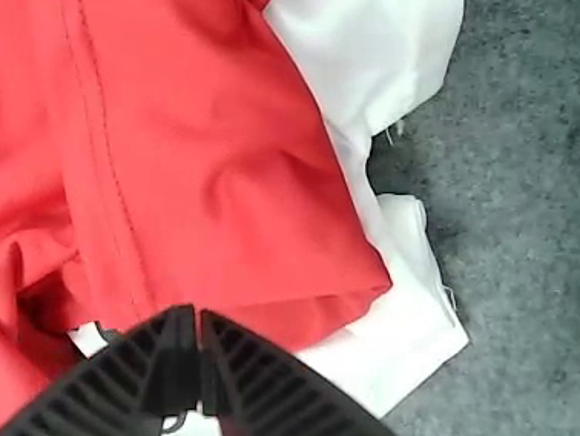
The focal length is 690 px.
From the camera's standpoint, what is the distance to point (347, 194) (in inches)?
8.26

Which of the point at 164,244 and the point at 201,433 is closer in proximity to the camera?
the point at 164,244

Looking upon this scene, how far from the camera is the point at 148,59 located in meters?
0.18

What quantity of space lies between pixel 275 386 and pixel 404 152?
15.5cm

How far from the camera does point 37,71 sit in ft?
0.64

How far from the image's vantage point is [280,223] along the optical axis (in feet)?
0.63

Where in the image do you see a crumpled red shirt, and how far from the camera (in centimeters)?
(114,99), 18.3 centimeters

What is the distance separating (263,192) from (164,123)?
3.3 centimetres

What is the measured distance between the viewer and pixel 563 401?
10.22 inches

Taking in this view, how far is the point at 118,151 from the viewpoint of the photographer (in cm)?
18.6

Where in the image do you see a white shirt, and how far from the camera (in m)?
(373, 39), 0.217 m

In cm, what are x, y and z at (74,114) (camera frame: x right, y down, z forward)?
(-5.9, -2.8, 18.5)

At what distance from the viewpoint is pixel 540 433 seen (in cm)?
26.1

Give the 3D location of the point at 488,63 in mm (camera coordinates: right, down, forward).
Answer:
(68, -53, 245)

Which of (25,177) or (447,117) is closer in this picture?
(25,177)

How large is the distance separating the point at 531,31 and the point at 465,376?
0.405ft

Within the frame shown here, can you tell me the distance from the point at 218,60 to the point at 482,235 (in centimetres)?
12.2

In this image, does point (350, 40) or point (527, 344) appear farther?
point (527, 344)

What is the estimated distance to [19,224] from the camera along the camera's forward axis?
0.20 m
